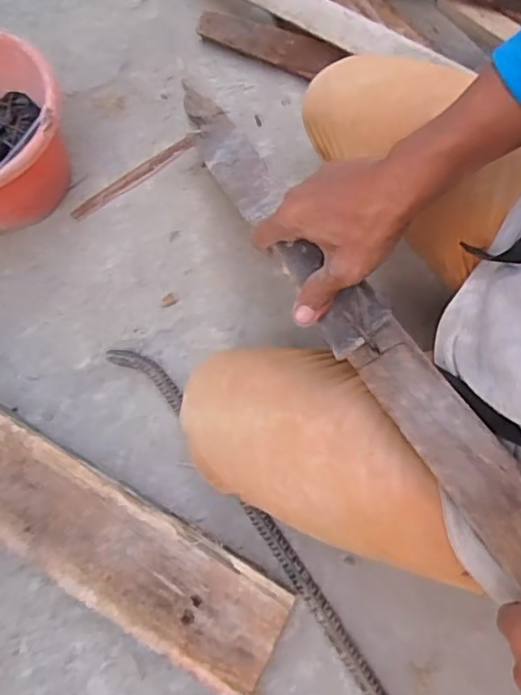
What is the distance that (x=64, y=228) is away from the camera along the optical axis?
837mm

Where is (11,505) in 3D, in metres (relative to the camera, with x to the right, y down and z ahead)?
(-0.258, 0.162, 0.670)

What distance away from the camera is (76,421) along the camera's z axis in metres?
0.742

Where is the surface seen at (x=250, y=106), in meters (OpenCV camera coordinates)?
(-0.013, -0.357, 0.875)

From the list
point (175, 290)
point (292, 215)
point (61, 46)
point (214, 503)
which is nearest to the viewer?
point (292, 215)

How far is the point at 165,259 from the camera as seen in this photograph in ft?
2.648

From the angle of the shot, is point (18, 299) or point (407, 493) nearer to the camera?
point (407, 493)

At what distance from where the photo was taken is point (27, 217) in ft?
2.730

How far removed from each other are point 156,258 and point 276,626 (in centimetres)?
46.2

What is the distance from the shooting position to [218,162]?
0.704 metres

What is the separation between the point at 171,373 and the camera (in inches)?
29.53

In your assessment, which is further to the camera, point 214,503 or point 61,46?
point 61,46

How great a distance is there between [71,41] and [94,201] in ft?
0.922

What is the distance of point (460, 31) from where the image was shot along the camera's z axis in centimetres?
84.2

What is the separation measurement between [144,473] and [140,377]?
11.5 centimetres

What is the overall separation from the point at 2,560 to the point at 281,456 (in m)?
0.377

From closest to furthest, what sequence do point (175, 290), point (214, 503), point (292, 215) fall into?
point (292, 215), point (214, 503), point (175, 290)

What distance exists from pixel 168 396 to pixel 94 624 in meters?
0.248

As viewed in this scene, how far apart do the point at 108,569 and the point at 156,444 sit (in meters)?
0.144

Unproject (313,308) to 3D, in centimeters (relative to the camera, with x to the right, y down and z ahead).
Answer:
(4.2, -3.2, 46.9)

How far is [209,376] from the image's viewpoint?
624mm

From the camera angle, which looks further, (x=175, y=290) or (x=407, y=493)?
(x=175, y=290)

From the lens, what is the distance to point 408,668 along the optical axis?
0.627 m
